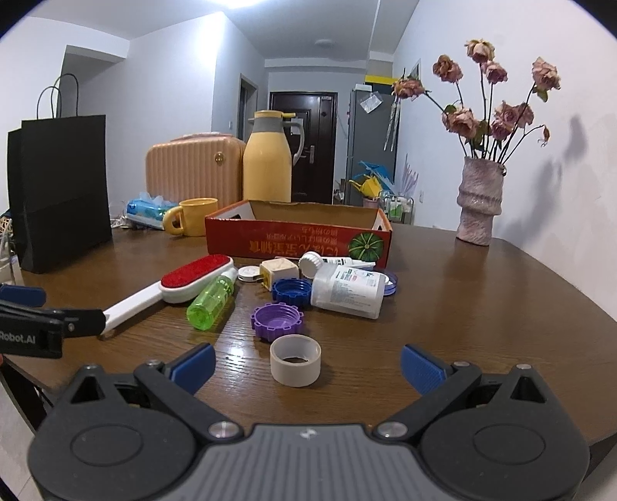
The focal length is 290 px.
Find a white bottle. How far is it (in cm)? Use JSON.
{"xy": [343, 289], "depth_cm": 32.8}
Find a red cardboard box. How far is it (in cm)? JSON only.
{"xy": [262, 230], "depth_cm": 48.0}
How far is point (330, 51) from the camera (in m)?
3.382
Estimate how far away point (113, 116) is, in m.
2.561
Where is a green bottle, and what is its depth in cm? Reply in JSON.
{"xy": [206, 306], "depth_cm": 29.5}
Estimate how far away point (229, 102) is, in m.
2.917
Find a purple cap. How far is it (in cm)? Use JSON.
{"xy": [275, 319], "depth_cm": 31.3}
